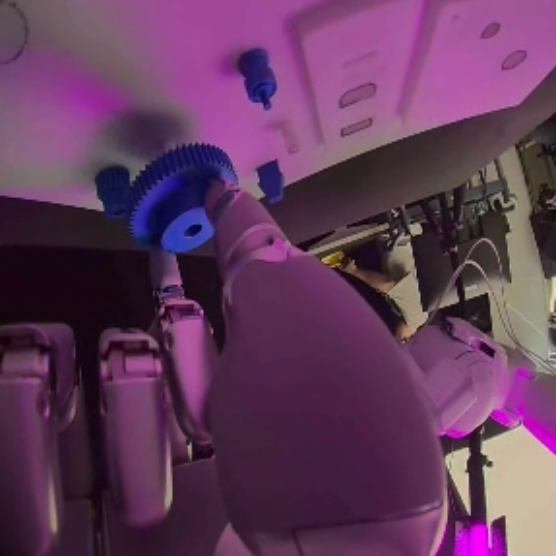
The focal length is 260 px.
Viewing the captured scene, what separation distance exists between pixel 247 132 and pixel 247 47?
0.061 metres

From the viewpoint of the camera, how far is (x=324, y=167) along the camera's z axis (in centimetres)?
24.5

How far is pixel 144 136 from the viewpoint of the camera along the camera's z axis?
4.71 inches

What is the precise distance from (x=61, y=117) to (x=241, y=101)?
8.8 cm

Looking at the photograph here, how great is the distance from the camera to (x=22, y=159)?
0.083 metres

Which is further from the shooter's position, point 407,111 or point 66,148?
point 407,111

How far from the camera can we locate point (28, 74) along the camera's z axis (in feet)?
0.175

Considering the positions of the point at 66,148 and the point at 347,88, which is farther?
the point at 347,88

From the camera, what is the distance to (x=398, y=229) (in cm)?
135.6

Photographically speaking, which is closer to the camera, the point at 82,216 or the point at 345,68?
the point at 345,68

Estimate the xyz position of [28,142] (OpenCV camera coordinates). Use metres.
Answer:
(-0.109, -0.053, 0.077)

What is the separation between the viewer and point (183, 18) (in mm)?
71

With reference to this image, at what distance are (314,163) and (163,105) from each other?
5.95 inches

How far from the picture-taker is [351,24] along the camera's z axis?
0.291 ft

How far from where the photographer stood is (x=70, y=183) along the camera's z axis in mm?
120

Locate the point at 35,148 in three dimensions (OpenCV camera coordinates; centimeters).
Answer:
(-11.0, -5.3, 8.3)

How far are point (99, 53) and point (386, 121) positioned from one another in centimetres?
18.8

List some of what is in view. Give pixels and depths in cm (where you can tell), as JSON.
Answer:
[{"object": "blue peg", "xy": [256, 72], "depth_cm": 9.9}, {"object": "gear", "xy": [181, 192]}]
